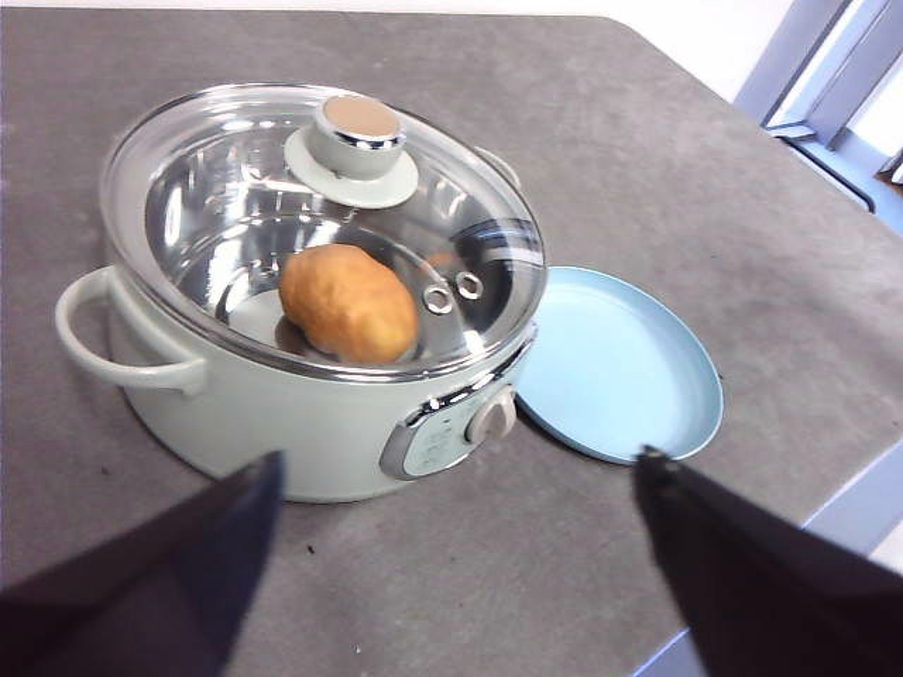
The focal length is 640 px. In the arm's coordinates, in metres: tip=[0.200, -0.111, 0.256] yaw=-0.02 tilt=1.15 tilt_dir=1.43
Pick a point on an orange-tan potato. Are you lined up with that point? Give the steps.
Orange-tan potato: pixel (349, 301)
Spot straight below the gripper: below the picture
Error right in the picture: about -0.027 m
Error up in the picture: about 0.197 m
Picture right, in the arm's axes = (cos(yaw), sin(yaw)) = (cos(-0.02), sin(-0.02)) = (1.000, -0.020)
Picture up, in the arm's axes = (-sin(yaw), cos(yaw)) = (0.020, 1.000)
Move = error right * picture right + error up * picture up = -0.027 * (1.000, -0.020) + 0.197 * (0.020, 1.000) = (-0.023, 0.198) m
Target = tip + move = (0.200, -0.111) + (-0.023, 0.198) = (0.177, 0.087) m
Length of the move = sqrt((-0.023)^2 + 0.198^2) = 0.199 m
Lined up (within 0.02 m)? 0.199 >= 0.02, so no
